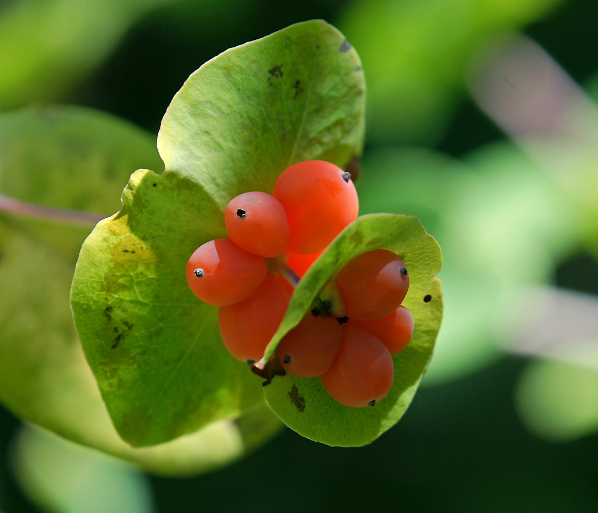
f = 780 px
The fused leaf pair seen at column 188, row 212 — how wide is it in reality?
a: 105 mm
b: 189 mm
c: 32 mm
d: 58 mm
c: 32 mm
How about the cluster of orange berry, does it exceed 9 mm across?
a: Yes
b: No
a: Yes
